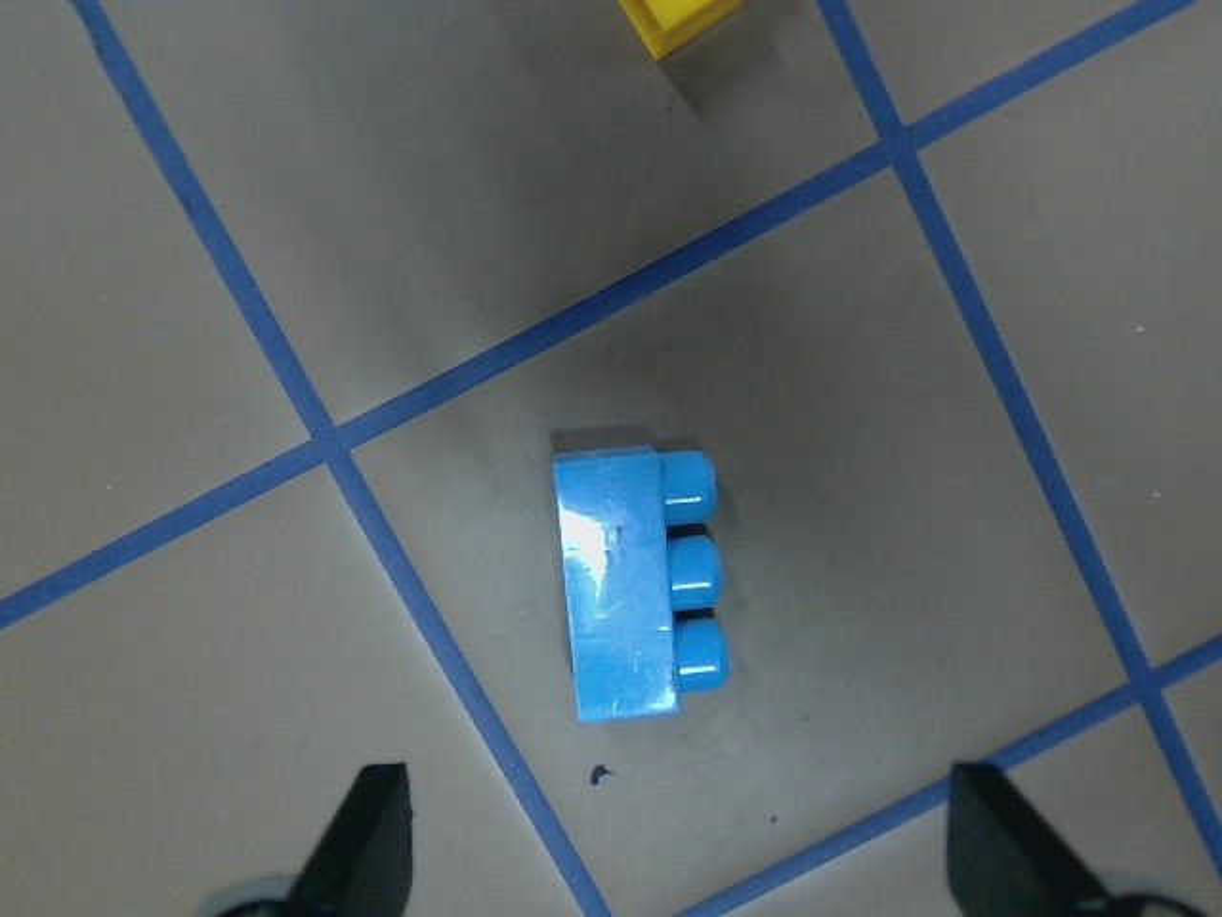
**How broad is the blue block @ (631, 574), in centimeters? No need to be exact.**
6 centimeters.

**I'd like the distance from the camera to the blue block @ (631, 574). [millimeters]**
312 millimeters.

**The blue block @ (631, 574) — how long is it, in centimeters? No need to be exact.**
10 centimeters.

